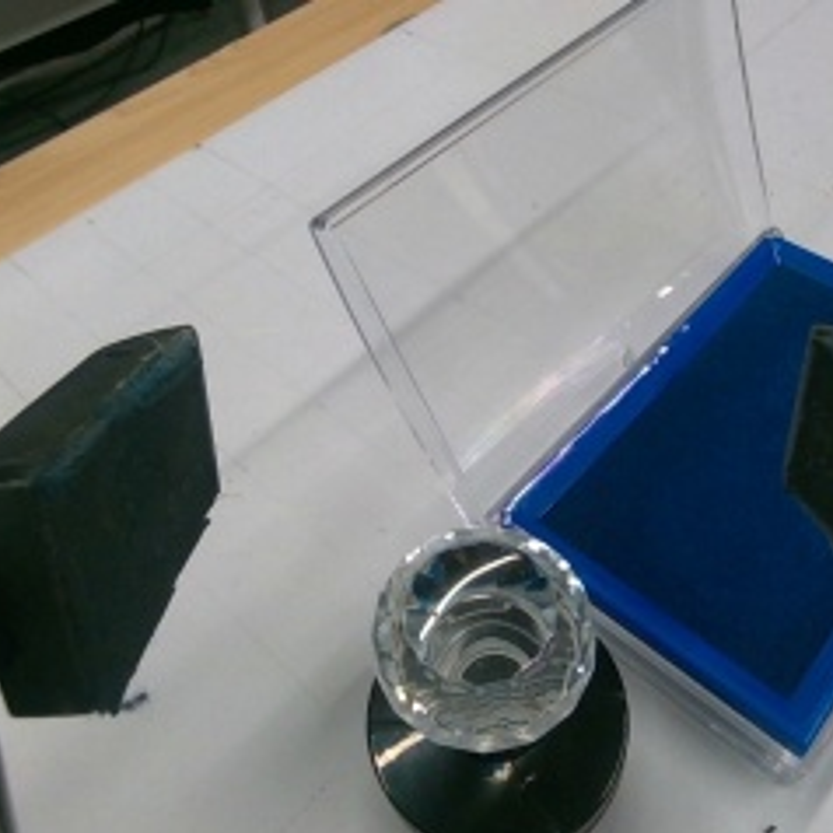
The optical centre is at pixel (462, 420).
**Question:** With the camera at the origin and axes x right, y down, z forward, what are the coordinates of the faceted crystal knob in m?
**Answer:** (0.006, 0.027, 0.119)

**Question:** Tell me the coordinates of the black disc in the camera's frame of reference, where the axes are x right, y down, z forward, in m.
**Answer:** (0.012, 0.069, 0.140)

